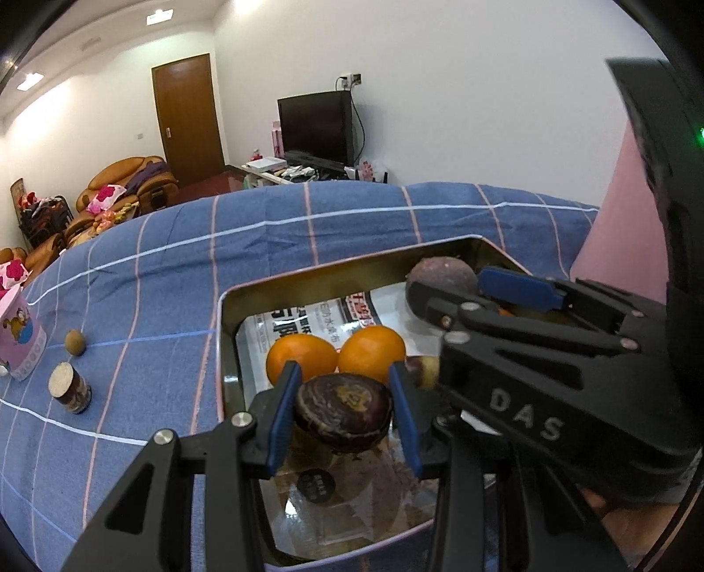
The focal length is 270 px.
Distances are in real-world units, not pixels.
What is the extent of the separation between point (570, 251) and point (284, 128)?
1.96m

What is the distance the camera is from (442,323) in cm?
10.8

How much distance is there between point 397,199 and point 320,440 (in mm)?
206

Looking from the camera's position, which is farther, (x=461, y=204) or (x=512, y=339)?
(x=461, y=204)

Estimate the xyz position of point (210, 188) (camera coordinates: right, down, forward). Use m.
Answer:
(-1.784, -1.491, 3.048)

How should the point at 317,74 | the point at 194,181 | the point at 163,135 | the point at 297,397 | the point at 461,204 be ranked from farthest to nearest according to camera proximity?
the point at 194,181
the point at 163,135
the point at 317,74
the point at 461,204
the point at 297,397

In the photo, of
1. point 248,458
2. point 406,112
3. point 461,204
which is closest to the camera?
point 248,458

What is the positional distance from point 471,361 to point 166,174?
347.8 cm

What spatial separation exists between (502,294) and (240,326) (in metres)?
0.17

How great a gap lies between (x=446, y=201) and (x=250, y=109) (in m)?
3.06

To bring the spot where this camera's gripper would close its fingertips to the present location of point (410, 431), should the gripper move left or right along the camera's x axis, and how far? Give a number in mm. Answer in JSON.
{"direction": "right", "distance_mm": 21}

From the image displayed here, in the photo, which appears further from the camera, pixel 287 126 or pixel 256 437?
pixel 287 126

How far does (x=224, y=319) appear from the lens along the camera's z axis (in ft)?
0.48

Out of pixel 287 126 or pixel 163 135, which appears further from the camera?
pixel 163 135

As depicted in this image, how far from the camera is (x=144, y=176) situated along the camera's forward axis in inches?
89.95

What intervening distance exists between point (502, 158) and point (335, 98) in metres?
0.90

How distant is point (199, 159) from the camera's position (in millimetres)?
3235

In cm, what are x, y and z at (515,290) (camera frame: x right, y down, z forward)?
(9.9, -0.6, 13.3)

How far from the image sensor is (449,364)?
0.07m

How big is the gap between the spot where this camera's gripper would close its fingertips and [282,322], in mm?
69

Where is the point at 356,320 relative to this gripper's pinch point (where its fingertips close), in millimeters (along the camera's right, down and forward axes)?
(9, -21, 58)

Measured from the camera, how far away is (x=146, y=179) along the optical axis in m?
2.28

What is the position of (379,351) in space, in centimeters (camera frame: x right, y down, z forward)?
(1.8, 2.6, 13.6)

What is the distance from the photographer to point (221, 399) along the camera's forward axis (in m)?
0.10

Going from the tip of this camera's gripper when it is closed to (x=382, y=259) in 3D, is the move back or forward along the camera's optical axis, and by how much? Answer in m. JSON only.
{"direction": "forward", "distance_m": 0.050}

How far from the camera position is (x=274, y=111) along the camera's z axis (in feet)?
6.30

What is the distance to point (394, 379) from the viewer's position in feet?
0.34
